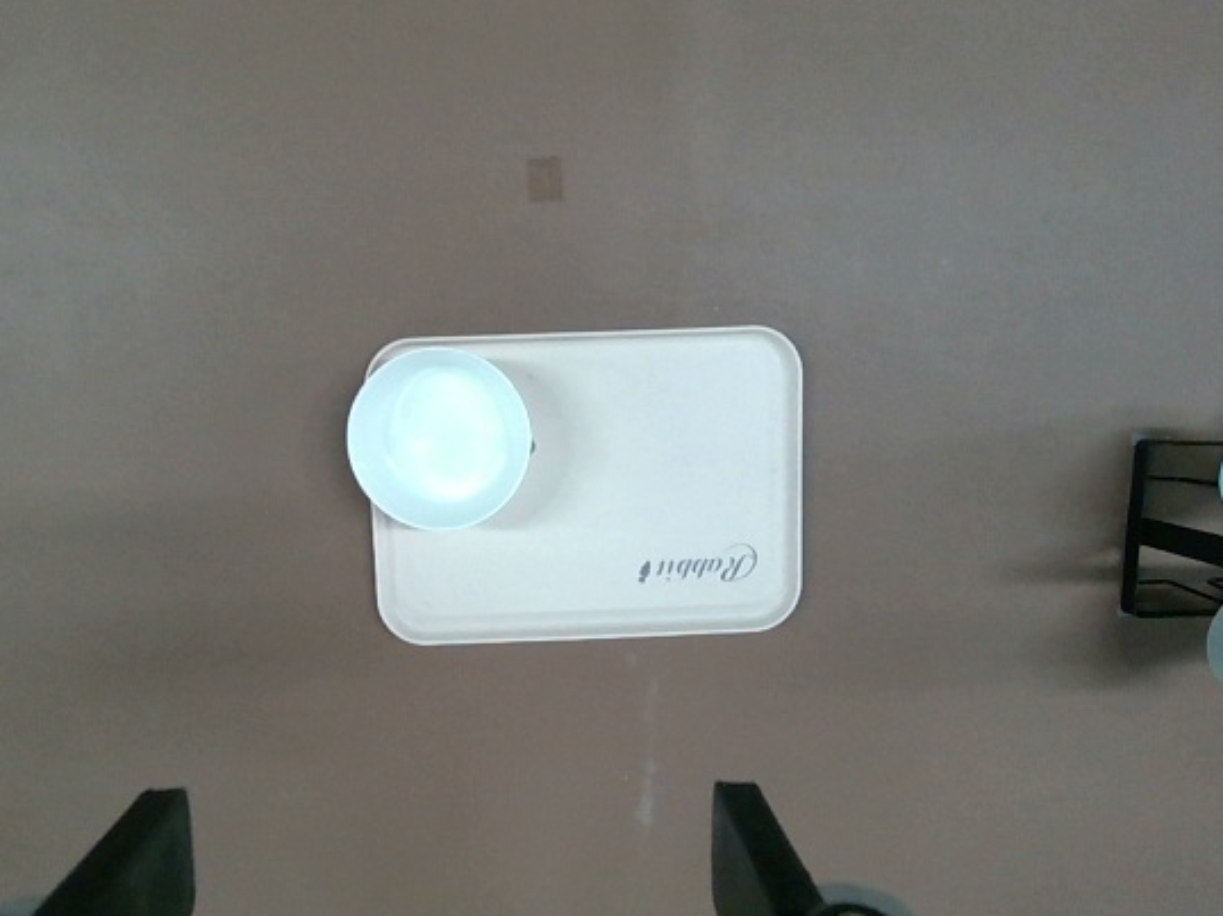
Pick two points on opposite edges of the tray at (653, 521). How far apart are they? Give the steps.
Physical span ≈ 21.8 cm
Edges: (583, 335), (593, 637)
Apparent span = √((593 - 583)² + (637 - 335)²) = 302 px
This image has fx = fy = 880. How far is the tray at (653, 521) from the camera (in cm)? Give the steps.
Depth = focal length · physical span / apparent span = 880 · 21.8 / 302 = 63.5 cm
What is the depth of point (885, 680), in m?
0.654
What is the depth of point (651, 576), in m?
0.639
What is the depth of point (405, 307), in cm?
61.3
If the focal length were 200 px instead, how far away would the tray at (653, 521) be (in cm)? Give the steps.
Depth = focal length · physical span / apparent span = 200 · 21.8 / 302 = 14.4 cm
